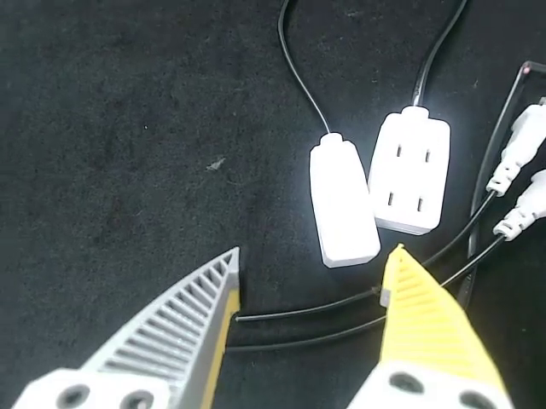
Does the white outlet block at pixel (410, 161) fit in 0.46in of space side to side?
No
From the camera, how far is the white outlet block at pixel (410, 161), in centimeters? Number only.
15.7
